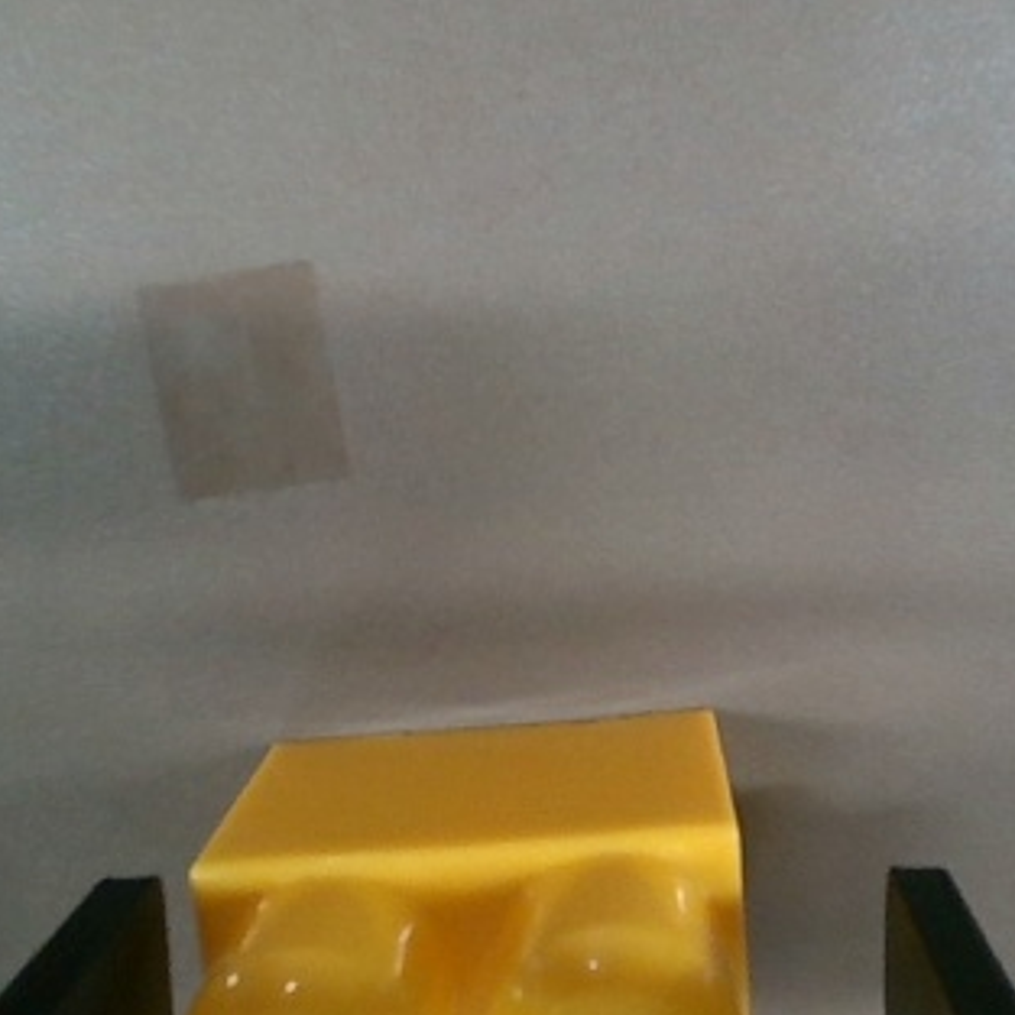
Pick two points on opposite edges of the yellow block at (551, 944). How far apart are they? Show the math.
Real span ≈ 5.8 cm
Edges: (208, 966), (739, 933)
Apparent span = √((739 - 208)² + (966 - 933)²) = 532 px
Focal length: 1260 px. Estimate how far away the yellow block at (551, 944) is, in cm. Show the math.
Depth = focal length · real span / apparent span = 1260 · 5.8 / 532 = 13.7 cm
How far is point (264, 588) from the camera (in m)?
0.176
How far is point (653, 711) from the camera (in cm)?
17.9
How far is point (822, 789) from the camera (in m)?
0.180
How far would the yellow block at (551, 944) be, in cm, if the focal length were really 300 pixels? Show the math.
Depth = focal length · real span / apparent span = 300 · 5.8 / 532 = 3.3 cm
